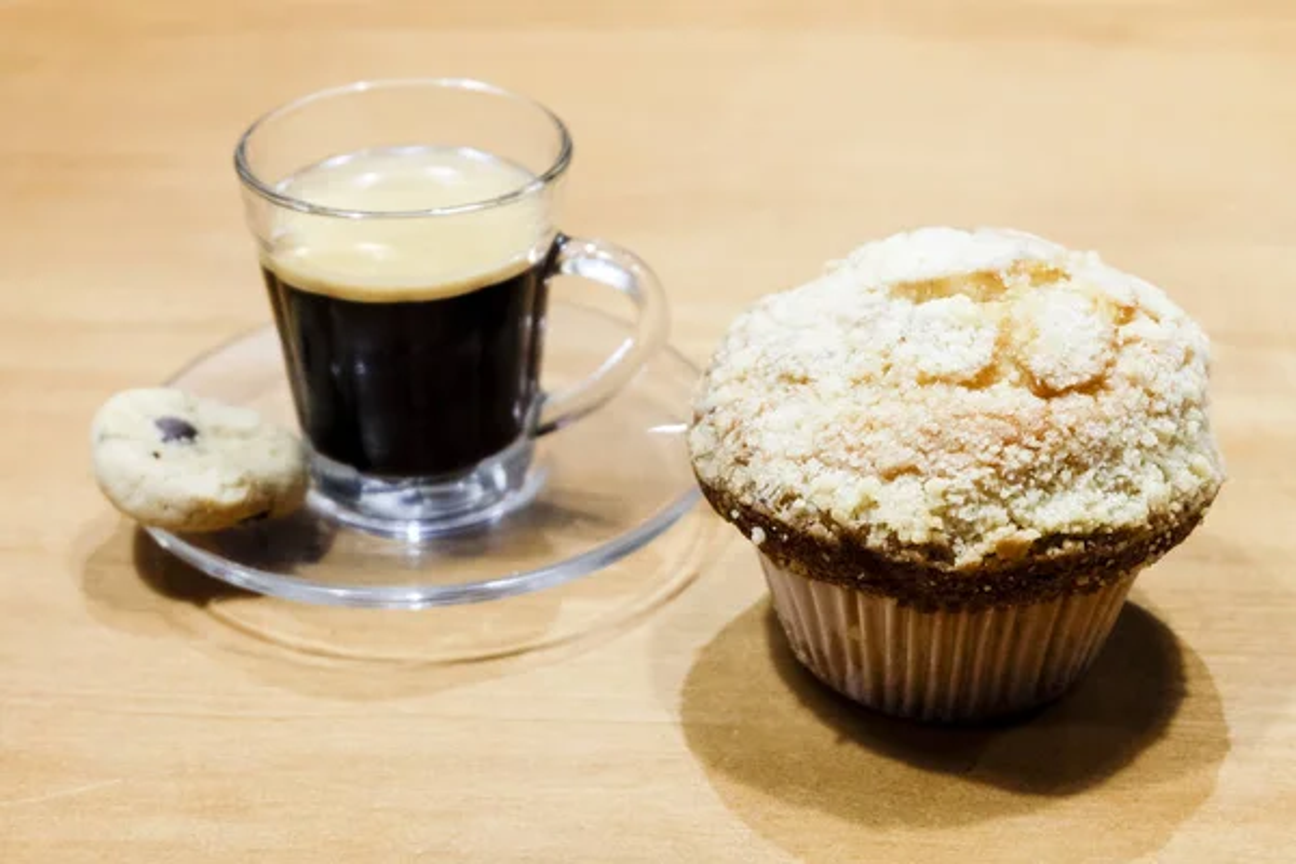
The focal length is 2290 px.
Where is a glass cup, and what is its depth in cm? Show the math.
Position in the image: (426, 292)
Endpoints: (392, 81), (465, 525)
Span in the image = √((465 − 392)² + (525 − 81)²) = 450 px
Actual span ≈ 9.2 cm
Distance = focal length × actual span / span in the image = 2290 × 9.2 / 450 = 46.8 cm
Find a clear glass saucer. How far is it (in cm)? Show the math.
Position in the image: (500, 558)
Endpoints: (154, 536), (685, 454)
Span in the image = √((685 − 154)² + (536 − 454)²) = 537 px
Actual span ≈ 11.0 cm
Distance = focal length × actual span / span in the image = 2290 × 11.0 / 537 = 46.9 cm
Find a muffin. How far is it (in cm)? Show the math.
Position in the image: (957, 463)
Endpoints: (759, 545), (1208, 359)
Span in the image = √((1208 − 759)² + (545 − 359)²) = 486 px
Actual span ≈ 8.3 cm
Distance = focal length × actual span / span in the image = 2290 × 8.3 / 486 = 39.1 cm
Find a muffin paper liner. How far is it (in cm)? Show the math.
Position in the image: (942, 646)
Endpoints: (787, 633), (1098, 651)
Span in the image = √((1098 − 787)² + (651 − 633)²) = 312 px
Actual span ≈ 5.5 cm
Distance = focal length × actual span / span in the image = 2290 × 5.5 / 312 = 40.4 cm
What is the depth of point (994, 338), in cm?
39.5
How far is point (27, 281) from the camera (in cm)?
57.6
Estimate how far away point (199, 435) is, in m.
0.45
